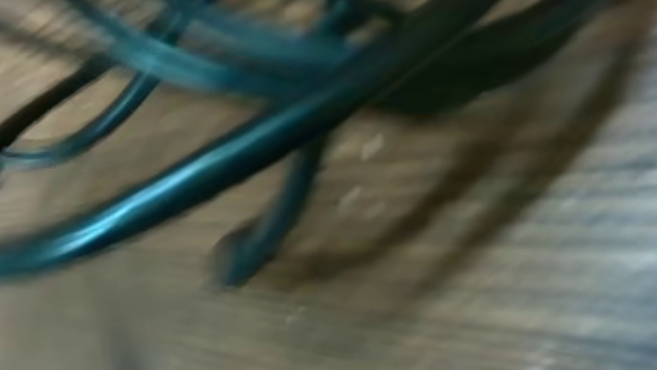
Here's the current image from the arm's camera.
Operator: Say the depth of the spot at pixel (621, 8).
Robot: about 93 mm
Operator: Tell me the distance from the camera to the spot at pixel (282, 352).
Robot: about 126 mm
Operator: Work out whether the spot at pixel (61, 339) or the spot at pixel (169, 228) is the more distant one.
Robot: the spot at pixel (61, 339)
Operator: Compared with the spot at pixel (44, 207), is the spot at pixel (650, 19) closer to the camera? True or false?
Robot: true
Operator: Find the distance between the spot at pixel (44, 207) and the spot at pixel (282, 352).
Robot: about 134 mm
